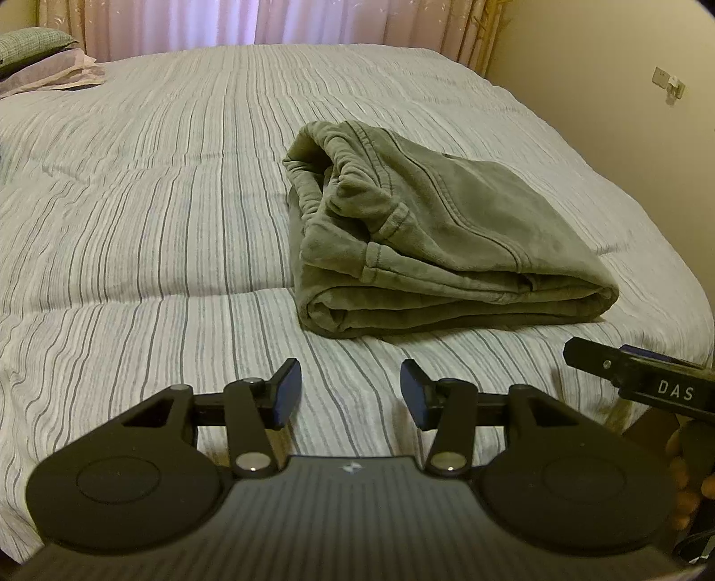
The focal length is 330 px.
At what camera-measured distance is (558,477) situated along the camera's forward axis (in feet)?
0.163

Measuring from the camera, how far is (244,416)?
0.079 metres

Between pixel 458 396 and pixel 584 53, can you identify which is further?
pixel 584 53

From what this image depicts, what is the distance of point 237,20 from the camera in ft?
3.735

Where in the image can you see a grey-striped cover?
[157,214]

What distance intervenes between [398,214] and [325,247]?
42mm

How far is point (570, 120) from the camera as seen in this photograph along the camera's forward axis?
130.9 cm

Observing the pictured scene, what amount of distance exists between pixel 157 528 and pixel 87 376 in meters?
0.170

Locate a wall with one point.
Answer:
(626, 112)

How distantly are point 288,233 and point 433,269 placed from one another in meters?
0.132

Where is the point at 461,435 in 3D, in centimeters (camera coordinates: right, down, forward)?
(2.5, 3.3, 7.2)

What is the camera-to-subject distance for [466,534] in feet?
0.139

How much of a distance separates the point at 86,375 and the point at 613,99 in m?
1.915

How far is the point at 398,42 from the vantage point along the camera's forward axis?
58.73 inches

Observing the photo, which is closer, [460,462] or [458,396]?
[460,462]

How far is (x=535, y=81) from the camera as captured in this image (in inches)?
55.54

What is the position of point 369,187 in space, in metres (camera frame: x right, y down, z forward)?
(0.006, -0.056, 0.169)

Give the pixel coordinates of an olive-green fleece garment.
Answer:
[428, 232]

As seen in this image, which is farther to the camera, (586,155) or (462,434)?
(586,155)

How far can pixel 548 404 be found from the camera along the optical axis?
0.265 ft
